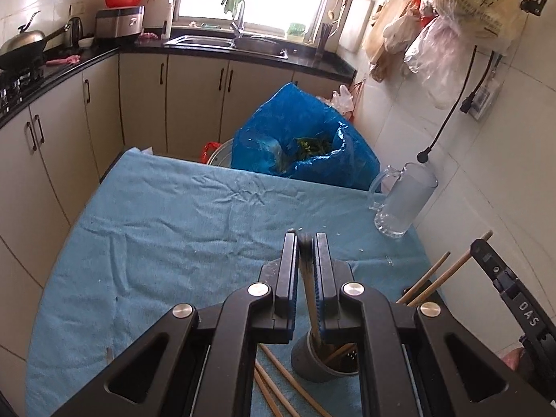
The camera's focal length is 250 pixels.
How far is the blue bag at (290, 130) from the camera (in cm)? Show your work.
Physical size ≈ 38.8 cm
Edges: (246, 123), (367, 144)
Size in pixels = √((367 − 246)² + (144 − 123)²) = 123 px
Distance from the camera = focal length × physical size / size in pixels = 250 × 38.8 / 123 = 78.9 cm
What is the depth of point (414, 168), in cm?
46.9
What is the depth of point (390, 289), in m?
0.396
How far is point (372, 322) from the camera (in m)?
0.060
